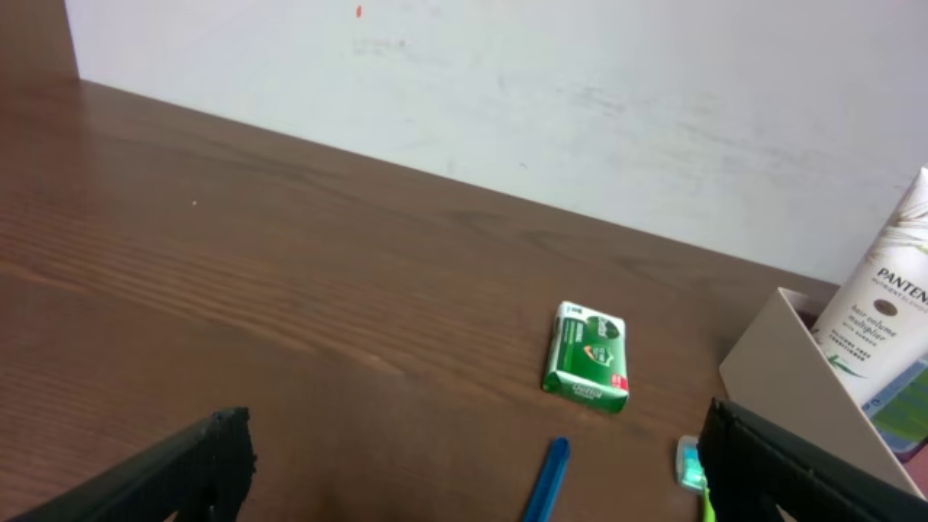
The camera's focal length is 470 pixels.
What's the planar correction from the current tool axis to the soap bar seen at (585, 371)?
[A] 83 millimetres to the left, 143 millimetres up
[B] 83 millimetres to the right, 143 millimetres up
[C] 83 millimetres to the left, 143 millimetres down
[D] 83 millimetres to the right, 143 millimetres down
[D]
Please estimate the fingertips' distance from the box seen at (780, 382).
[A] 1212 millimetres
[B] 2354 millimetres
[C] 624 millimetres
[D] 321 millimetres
[D]
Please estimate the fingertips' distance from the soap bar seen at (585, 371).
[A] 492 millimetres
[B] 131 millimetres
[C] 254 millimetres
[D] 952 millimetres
[C]
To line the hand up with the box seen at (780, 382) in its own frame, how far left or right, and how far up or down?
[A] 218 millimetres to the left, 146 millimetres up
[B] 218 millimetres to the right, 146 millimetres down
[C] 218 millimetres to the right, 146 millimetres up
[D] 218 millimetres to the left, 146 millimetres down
[B]
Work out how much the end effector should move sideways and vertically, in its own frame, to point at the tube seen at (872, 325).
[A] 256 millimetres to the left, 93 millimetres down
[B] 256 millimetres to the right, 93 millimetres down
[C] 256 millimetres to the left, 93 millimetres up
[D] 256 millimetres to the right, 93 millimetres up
[B]
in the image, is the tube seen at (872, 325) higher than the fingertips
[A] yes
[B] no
[A]
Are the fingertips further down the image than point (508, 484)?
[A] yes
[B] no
[B]
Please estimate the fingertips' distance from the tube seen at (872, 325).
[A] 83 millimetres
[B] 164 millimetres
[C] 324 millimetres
[C]
